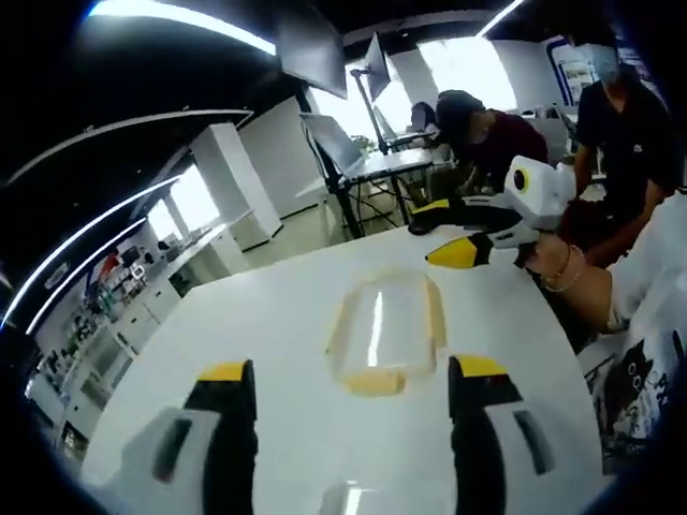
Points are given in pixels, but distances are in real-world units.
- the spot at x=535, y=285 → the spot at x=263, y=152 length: 5.1 m
